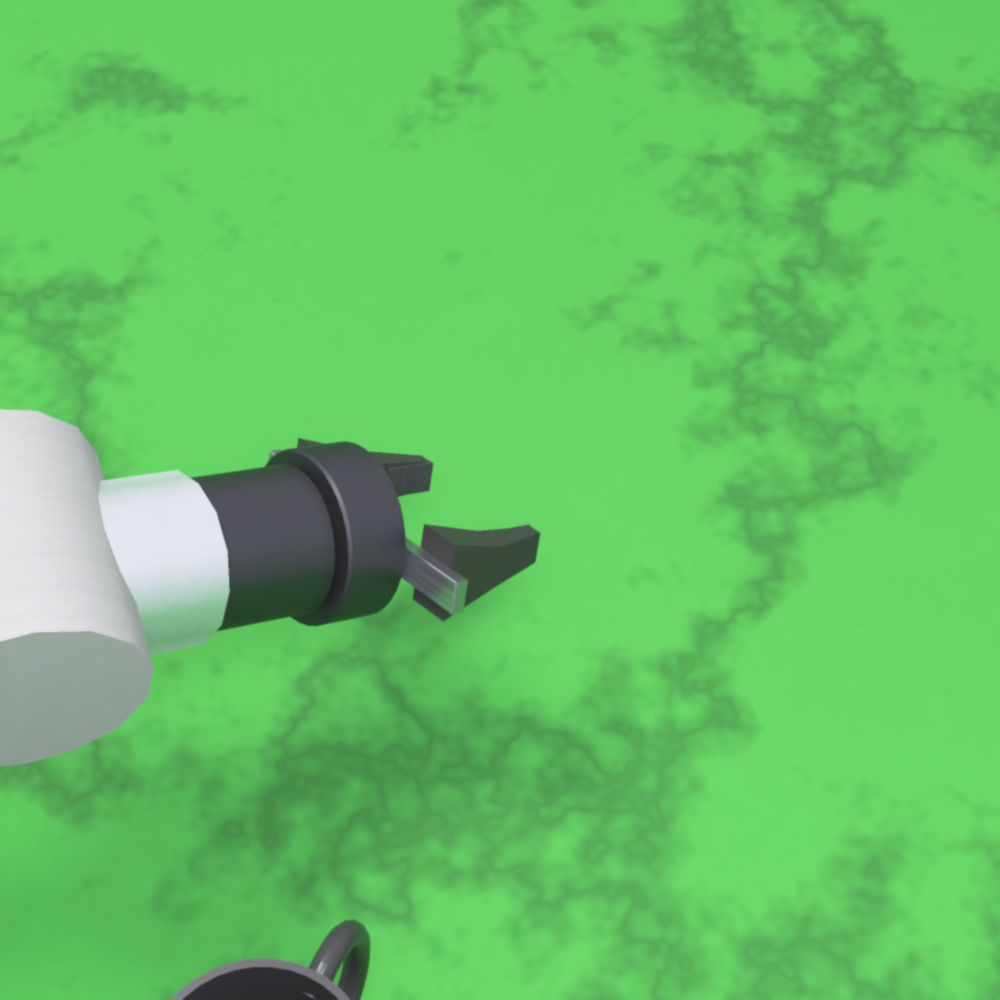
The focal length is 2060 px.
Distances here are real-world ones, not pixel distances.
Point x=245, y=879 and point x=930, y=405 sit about three hundred ninety-five millimetres from each other.
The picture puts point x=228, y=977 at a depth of seven hundred ten millimetres.
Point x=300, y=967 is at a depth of seven hundred eight millimetres.
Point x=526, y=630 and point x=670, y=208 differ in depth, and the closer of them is point x=526, y=630.
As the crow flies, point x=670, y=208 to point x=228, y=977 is four hundred ninety-six millimetres.
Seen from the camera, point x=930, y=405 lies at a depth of nine hundred eighty-four millimetres.
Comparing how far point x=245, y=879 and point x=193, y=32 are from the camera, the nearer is point x=245, y=879.
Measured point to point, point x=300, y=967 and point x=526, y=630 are two hundred forty-one millimetres apart.
